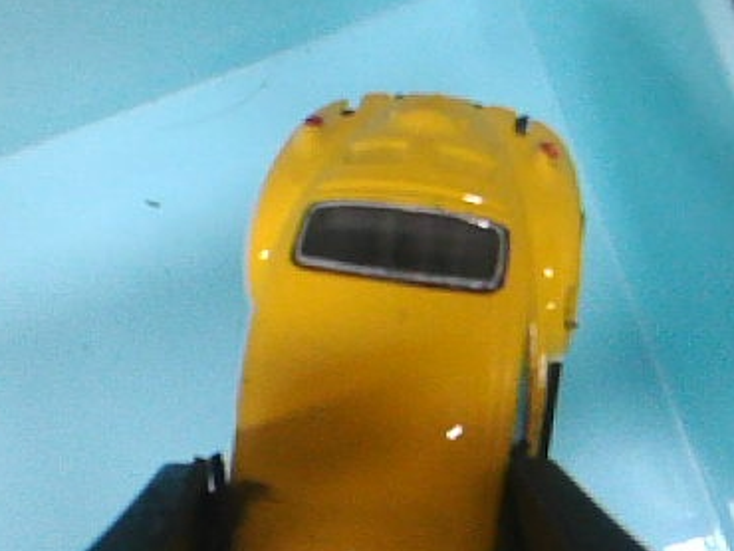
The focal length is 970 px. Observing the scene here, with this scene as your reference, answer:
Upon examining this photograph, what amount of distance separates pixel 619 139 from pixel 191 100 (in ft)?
0.352

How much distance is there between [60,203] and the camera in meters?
0.251

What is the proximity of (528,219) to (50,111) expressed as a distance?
0.489 ft

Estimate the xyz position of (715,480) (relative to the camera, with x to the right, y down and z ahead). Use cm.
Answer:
(8.0, 4.7, 22.4)

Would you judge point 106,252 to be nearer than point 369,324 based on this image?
No

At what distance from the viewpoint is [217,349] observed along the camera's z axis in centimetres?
24.3

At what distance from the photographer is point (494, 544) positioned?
11.7cm

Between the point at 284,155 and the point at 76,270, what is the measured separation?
13.2cm

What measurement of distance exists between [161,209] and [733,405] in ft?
0.468

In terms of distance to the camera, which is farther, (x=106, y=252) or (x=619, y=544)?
(x=106, y=252)

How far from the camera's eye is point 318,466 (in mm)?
116

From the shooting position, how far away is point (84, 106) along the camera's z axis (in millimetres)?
239

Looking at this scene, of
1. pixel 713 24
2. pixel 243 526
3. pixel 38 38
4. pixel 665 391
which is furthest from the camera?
pixel 665 391

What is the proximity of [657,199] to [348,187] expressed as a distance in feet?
0.324

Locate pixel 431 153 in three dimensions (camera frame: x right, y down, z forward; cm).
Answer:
(0.8, -1.6, 12.7)

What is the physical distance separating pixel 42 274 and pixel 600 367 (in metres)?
0.142

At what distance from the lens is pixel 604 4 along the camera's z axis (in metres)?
0.192

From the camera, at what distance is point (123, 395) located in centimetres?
24.5

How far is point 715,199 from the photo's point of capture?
16.7cm

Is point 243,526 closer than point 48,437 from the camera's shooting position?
Yes

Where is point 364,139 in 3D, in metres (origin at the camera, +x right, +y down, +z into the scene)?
(0.000, -0.018, 0.130)

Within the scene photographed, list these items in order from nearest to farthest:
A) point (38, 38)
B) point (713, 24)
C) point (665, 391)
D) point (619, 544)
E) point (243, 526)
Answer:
1. point (619, 544)
2. point (243, 526)
3. point (713, 24)
4. point (38, 38)
5. point (665, 391)

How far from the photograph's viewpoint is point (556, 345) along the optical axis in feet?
0.431
